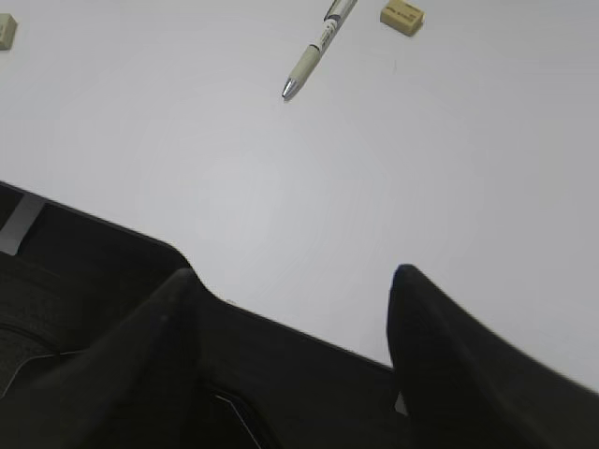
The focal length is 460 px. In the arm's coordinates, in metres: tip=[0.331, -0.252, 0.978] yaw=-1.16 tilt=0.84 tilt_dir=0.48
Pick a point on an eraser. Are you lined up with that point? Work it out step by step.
Eraser: at (402, 15)
Where the gripper would land if it went straight down: (321, 393)
Gap right in the picture ≈ 0.083 m
Gap up in the picture ≈ 0.280 m
Picture right, in the arm's axes = (cos(yaw), sin(yaw)) = (cos(-1.16), sin(-1.16)) = (0.399, -0.917)
Picture up, in the arm's axes = (-sin(yaw), cos(yaw)) = (0.917, 0.399)
Move = gap right * picture right + gap up * picture up = 0.083 * (0.399, -0.917) + 0.280 * (0.917, 0.399) = (0.290, 0.036) m
Target = tip + move = (0.331, -0.252) + (0.290, 0.036) = (0.621, -0.216) m
Length of the move = sqrt(0.290^2 + 0.036^2) = 0.292 m
Lined up (within 0.02 m)? 0.292 >= 0.02, so no
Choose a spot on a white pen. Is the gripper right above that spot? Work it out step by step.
White pen: at (318, 49)
Where the gripper would land if it went straight down: (321, 393)
Gap right in the picture ≈ 0.010 m
Gap up in the picture ≈ 0.251 m
Picture right, in the arm's axes = (cos(yaw), sin(yaw)) = (cos(-1.16), sin(-1.16)) = (0.399, -0.917)
Picture up, in the arm's axes = (-sin(yaw), cos(yaw)) = (0.917, 0.399)
Move = gap right * picture right + gap up * picture up = 0.010 * (0.399, -0.917) + 0.251 * (0.917, 0.399) = (0.234, 0.091) m
Target = tip + move = (0.331, -0.252) + (0.234, 0.091) = (0.565, -0.161) m
Length of the move = sqrt(0.234^2 + 0.091^2) = 0.251 m
Lined up (within 0.02 m)? 0.251 >= 0.02, so no
